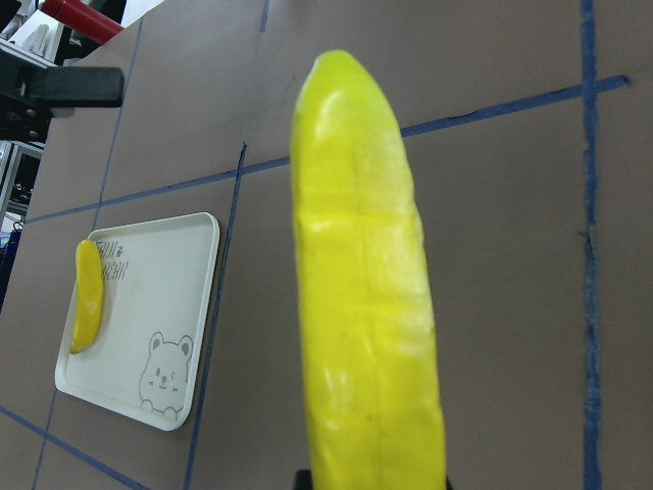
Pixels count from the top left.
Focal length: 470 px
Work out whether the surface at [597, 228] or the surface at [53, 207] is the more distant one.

The surface at [53, 207]

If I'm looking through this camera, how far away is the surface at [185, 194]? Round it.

67 centimeters

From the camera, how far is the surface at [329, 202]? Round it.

12 centimeters

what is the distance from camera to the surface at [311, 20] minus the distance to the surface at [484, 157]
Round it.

20 centimeters

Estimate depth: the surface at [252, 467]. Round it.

46 centimeters

